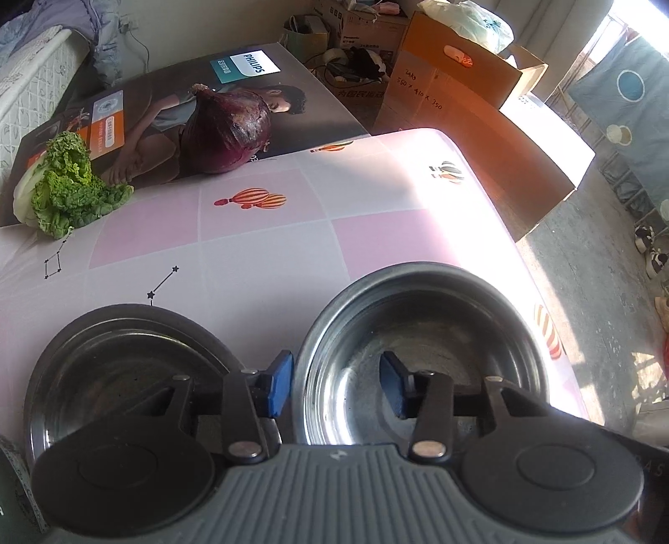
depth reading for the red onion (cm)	26.0
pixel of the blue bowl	not in the image
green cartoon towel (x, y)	can't see any green cartoon towel
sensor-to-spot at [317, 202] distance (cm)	25.1
